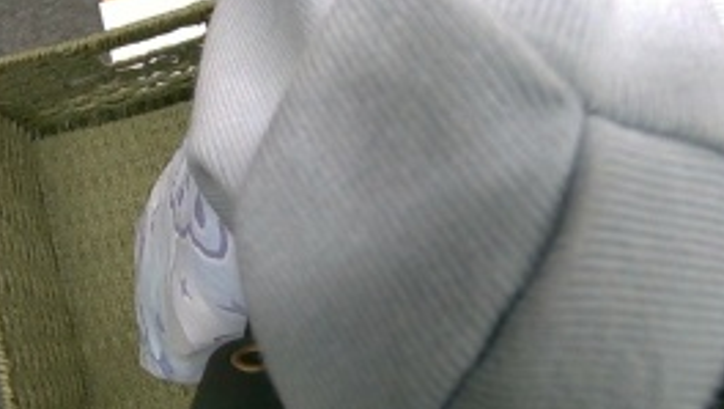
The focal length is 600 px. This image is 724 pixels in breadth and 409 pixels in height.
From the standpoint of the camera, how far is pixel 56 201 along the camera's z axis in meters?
0.444

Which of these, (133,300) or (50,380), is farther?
(133,300)

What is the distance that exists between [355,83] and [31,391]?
1.201ft

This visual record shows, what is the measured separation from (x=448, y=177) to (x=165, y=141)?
429 mm

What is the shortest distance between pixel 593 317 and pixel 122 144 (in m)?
0.452

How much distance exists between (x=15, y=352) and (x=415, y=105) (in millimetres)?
361

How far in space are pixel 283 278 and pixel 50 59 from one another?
0.375 m

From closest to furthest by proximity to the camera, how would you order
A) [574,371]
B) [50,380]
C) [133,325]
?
[574,371] < [50,380] < [133,325]

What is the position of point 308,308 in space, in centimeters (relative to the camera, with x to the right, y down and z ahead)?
(-0.6, 1.2, 6.7)

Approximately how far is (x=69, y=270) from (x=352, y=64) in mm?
439

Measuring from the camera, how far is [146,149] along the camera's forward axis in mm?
453

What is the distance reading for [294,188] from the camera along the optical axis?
0.218ft

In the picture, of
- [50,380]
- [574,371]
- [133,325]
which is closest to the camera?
[574,371]

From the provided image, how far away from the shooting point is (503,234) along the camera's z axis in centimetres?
5.9

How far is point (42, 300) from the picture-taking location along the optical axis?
388 millimetres

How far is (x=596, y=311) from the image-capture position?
0.057 meters

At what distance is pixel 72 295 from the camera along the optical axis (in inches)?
17.03

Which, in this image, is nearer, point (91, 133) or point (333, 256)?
point (333, 256)

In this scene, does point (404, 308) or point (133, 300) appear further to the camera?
point (133, 300)

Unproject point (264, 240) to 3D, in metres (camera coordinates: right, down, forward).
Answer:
(-0.011, 0.004, 0.068)

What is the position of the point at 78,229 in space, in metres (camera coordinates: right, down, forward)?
(-0.220, 0.019, 0.441)

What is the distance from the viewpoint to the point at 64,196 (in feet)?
1.459

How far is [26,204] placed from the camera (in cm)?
40.4
